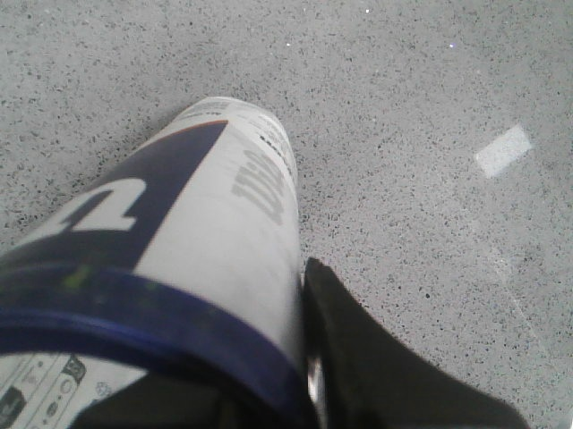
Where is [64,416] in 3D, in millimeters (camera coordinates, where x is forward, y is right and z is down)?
(133, -67, 67)

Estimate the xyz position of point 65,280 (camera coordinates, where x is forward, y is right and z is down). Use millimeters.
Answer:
(75, -38, 15)

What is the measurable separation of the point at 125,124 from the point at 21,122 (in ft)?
0.186

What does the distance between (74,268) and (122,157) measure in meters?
0.208

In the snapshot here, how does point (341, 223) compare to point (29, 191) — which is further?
point (341, 223)

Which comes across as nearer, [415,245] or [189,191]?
[189,191]

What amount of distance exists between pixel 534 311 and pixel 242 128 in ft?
0.981

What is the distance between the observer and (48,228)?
92 mm

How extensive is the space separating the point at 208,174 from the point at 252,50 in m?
0.215

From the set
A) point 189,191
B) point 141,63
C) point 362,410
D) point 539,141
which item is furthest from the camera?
point 539,141

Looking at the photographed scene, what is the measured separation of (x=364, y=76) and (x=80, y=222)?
27.9cm

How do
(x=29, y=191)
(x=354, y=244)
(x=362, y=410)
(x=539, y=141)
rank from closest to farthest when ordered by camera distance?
(x=362, y=410) < (x=29, y=191) < (x=354, y=244) < (x=539, y=141)

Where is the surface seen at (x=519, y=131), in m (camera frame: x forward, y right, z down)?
(0.368, 0.193, -0.052)

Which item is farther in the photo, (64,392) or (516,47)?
(516,47)

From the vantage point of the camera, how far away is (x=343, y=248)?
306 millimetres

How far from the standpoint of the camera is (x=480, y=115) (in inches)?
14.11

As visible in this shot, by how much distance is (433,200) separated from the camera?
13.11 inches

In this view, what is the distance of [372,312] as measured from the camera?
305 mm

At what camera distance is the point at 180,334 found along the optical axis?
0.073 metres

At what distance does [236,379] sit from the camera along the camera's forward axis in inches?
2.86

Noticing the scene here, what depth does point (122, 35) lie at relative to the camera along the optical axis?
0.284 metres

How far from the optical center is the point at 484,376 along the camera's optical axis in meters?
0.323

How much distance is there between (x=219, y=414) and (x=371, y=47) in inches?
12.57
